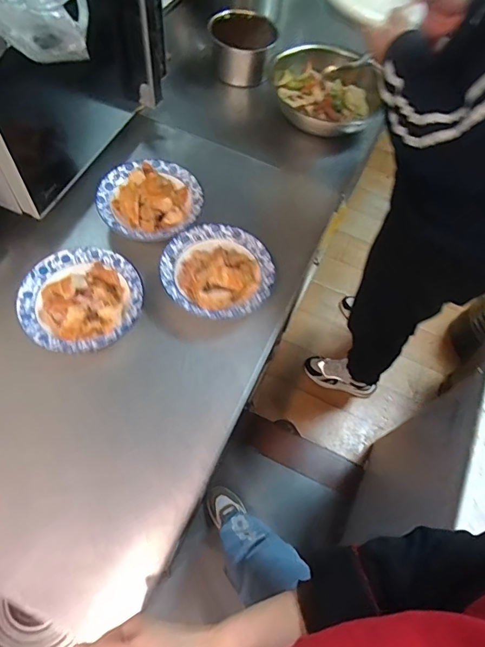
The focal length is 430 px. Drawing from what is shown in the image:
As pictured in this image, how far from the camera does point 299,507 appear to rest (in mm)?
1228

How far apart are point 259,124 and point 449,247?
49.1cm

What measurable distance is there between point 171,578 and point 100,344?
2.635 feet

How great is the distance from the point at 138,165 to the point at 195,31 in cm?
58.7

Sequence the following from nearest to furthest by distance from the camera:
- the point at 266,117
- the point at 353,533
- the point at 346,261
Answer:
1. the point at 266,117
2. the point at 353,533
3. the point at 346,261

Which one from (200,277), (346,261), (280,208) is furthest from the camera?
(346,261)

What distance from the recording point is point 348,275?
157.5cm

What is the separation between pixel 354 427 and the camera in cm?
133.6

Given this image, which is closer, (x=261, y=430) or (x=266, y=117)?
(x=266, y=117)

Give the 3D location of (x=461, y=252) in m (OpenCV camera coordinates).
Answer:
(0.378, -0.122, 0.738)

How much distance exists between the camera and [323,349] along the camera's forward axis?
1.505 metres

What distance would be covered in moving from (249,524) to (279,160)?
2.930ft

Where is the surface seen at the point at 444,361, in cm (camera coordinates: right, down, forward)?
(67.3, 12.7, 142.5)

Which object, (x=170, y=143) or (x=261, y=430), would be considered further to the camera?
(x=261, y=430)

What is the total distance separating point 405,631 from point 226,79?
3.184 ft

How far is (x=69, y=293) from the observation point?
58.8cm

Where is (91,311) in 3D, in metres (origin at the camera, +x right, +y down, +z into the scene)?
(-0.210, -0.016, 0.595)

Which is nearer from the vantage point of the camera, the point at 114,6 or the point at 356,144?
the point at 114,6

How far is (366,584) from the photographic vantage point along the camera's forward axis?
34.1 centimetres

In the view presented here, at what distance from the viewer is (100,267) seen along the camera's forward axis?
644 millimetres

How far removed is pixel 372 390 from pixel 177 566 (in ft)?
2.446

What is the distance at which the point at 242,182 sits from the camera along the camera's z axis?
0.832m

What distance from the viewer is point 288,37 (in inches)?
42.17
